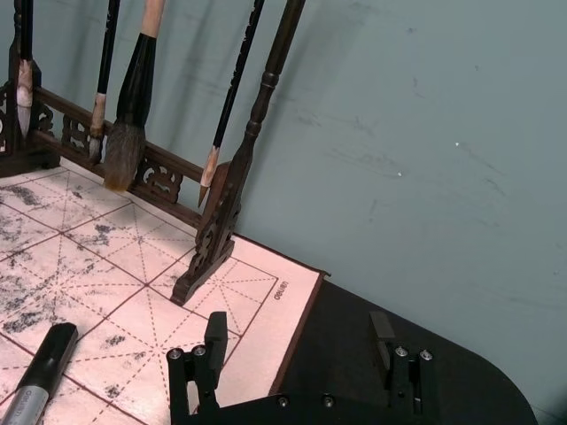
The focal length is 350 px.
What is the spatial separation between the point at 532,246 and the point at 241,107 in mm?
346

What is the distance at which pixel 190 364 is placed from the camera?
0.134 meters

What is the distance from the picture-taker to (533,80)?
0.312 m

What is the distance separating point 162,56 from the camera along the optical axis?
400 mm

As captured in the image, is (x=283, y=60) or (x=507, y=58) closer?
(x=283, y=60)

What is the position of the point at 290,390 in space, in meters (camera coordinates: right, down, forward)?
(0.007, 0.137, 0.268)

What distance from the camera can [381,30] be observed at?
332 millimetres

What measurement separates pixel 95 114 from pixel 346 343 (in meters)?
0.315

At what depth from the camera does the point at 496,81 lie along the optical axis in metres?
0.320

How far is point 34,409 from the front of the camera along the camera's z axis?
0.628 feet

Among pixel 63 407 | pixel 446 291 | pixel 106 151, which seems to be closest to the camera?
pixel 63 407

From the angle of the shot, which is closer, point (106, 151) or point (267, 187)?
point (106, 151)

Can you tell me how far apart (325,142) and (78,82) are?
326mm

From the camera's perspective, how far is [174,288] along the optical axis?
30.7 cm

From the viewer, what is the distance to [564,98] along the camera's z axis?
310 mm

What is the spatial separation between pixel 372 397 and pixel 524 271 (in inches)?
8.75

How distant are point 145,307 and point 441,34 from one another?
1.181 ft

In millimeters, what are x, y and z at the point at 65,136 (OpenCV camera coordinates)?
(-220, -77, 351)

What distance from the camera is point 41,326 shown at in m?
0.247

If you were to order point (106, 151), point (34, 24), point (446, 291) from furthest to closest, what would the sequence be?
point (34, 24), point (446, 291), point (106, 151)

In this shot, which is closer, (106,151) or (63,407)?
(63,407)

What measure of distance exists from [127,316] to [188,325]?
4.9 centimetres

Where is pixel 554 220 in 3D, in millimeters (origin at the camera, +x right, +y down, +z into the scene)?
(272, 7, 345)
